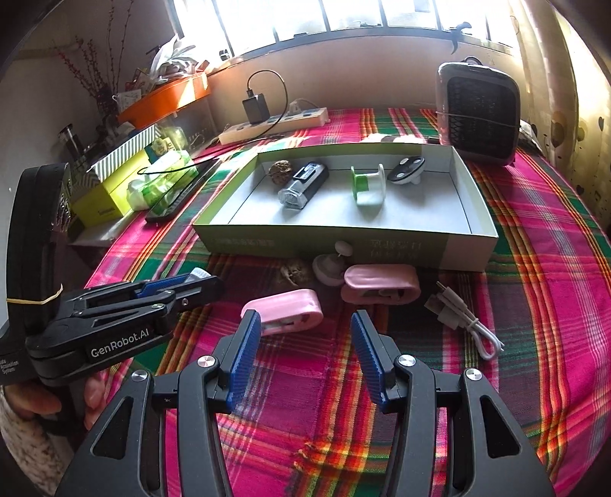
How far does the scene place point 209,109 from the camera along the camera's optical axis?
560 mm

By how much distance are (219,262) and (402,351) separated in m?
0.17

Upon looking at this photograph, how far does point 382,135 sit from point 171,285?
0.35 metres

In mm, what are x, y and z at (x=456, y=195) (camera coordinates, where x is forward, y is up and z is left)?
(194, 60, -152)

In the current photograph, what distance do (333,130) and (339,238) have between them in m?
0.32

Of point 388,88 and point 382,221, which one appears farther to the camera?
point 388,88

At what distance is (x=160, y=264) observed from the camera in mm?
232

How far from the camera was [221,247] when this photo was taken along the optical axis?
0.21 meters

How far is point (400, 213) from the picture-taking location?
0.636ft

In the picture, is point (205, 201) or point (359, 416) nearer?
point (359, 416)

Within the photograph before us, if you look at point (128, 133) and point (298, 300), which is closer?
point (298, 300)

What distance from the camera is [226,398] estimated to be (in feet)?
0.21

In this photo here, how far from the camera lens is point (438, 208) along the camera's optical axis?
0.19 m

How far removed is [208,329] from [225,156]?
368mm

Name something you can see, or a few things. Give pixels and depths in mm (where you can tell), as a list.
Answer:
- walnut [291,273]: 149 mm
- white knob [330,264]: 152 mm
- pink clip [285,310]: 133 mm
- black-and-white disc [406,169]: 209 mm
- white cable [464,320]
- small heater [479,113]: 180 mm

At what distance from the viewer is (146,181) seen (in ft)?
1.10

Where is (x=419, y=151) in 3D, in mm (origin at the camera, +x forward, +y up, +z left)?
(217, 114, -127)

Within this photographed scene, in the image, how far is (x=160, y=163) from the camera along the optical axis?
361 mm
